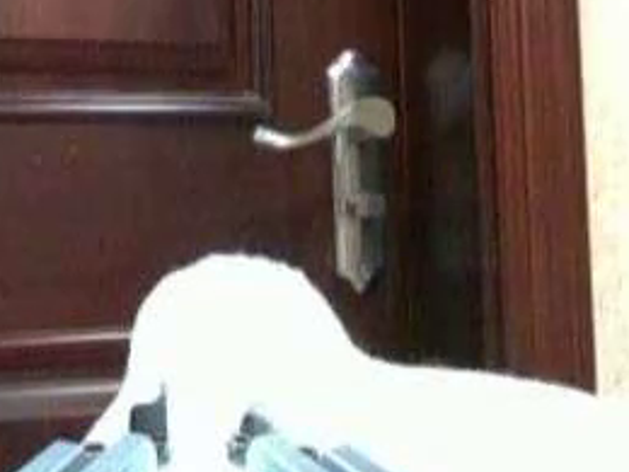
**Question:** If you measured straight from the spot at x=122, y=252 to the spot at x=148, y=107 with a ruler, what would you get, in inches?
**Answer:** Roughly 3.6 inches

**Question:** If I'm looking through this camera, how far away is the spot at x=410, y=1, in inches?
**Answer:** Roughly 27.1 inches

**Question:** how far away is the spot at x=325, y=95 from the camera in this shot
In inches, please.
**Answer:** Roughly 26.9 inches

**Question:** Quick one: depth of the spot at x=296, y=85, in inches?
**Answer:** Roughly 26.5 inches

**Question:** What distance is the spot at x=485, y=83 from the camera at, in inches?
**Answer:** Roughly 24.8 inches

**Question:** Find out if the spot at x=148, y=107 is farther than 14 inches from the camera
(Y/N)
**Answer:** Y

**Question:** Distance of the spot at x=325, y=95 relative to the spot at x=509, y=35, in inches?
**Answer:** Roughly 5.8 inches

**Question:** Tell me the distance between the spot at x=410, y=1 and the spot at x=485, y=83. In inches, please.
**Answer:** Roughly 3.8 inches

